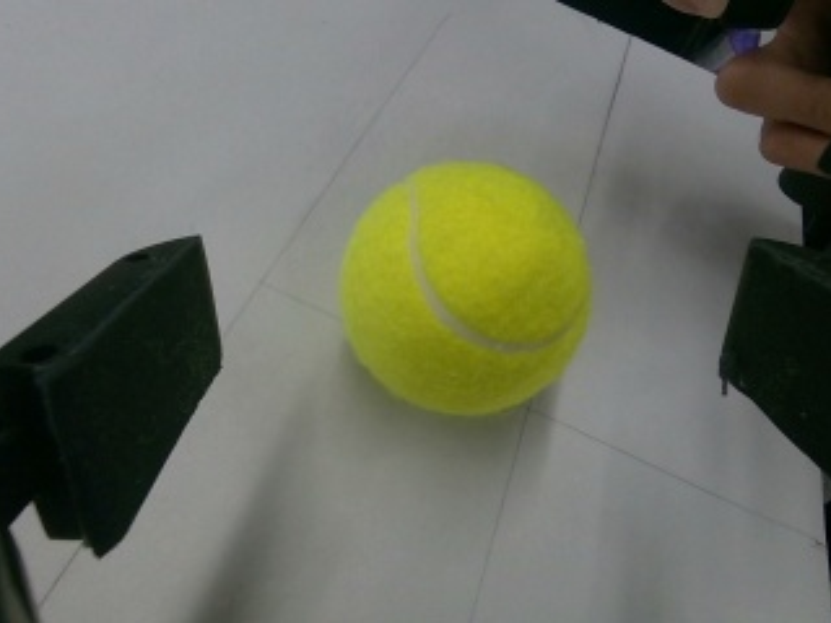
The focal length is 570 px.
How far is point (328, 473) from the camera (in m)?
0.150
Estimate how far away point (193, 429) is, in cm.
14.7
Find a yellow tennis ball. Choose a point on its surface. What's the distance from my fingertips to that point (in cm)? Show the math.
Where the fingertips would meet: at (460, 287), depth: about 10.8 cm
Yellow tennis ball: at (466, 271), depth: about 12.1 cm
Forward = object depth - fingertip depth = 12.1 - 10.8 = 1.3 cm
Right of the fingertips: about 0.2 cm
Down from the fingertips: about -0.4 cm
Distance = sqrt(forward^2 + right^2 + down^2) = sqrt(1.3^2 + 0.2^2 + (-0.4)^2) = 1.4 cm
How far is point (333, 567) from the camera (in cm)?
13.9
